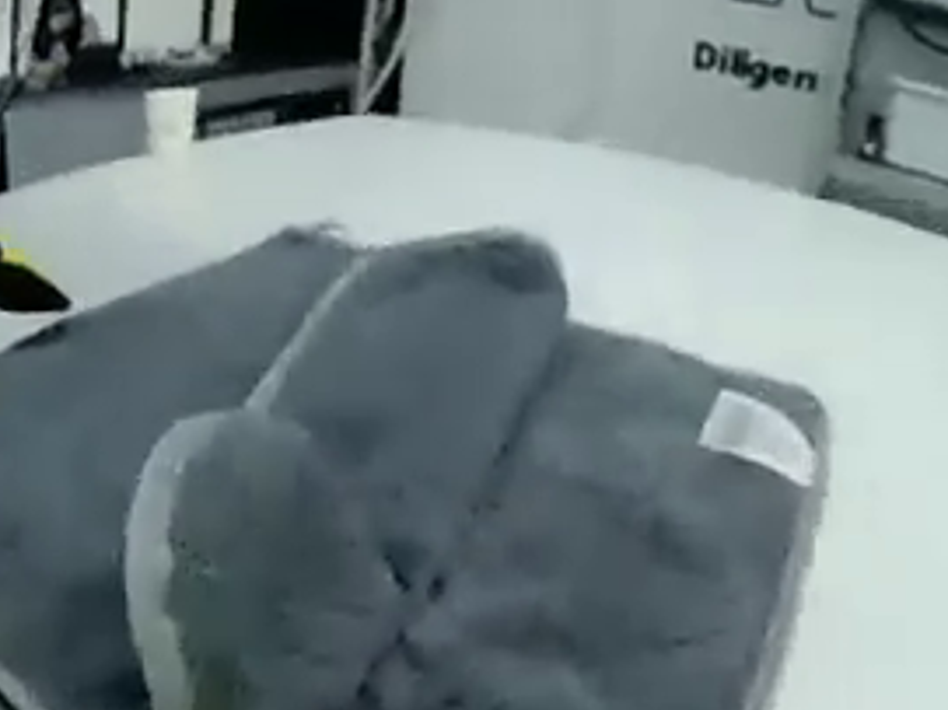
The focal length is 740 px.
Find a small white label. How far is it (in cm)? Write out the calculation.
Location: (750, 424)
Opposite edges: (711, 415), (812, 456)
Apparent span = sqrt((812 - 711)^2 + (456 - 415)^2) = 109 px
Physical span: about 4.8 cm
Distance = focal length * physical span / apparent span = 740 * 4.8 / 109 = 32.6 cm
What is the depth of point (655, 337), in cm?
41.3
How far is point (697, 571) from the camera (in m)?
0.238
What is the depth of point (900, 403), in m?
0.390
